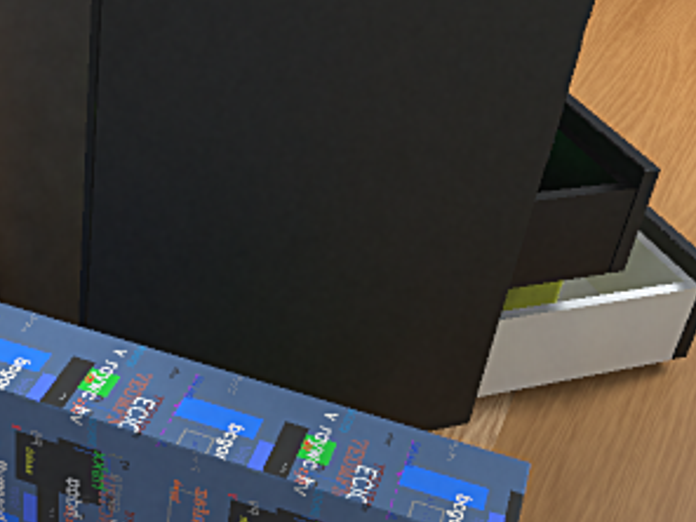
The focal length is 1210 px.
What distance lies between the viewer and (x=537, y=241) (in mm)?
757

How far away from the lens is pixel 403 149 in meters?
0.65

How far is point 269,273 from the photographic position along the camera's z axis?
0.66 meters

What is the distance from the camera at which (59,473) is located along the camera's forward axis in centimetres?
51.4

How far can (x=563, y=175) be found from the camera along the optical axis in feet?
2.69

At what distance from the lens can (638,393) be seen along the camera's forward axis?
86.8cm

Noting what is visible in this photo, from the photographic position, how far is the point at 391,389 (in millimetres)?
755

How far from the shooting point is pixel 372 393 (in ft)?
2.46
